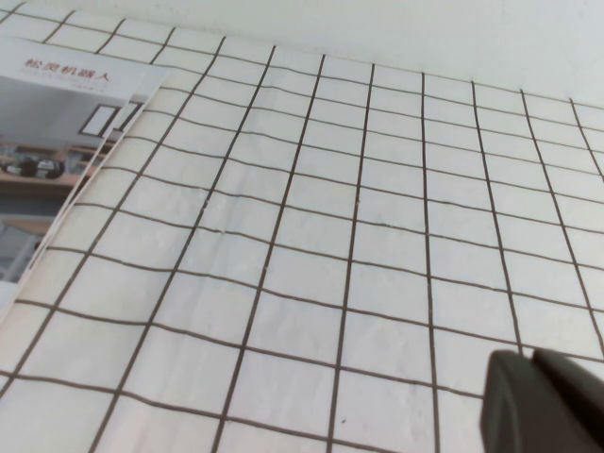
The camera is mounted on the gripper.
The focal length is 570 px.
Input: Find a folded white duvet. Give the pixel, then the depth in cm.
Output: Folded white duvet not found.
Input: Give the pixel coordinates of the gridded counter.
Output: (358,236)
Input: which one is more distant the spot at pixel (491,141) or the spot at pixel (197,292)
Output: spot at pixel (491,141)
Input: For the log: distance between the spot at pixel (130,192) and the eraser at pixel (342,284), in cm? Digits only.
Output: No eraser in view.
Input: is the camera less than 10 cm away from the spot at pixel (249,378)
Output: No.
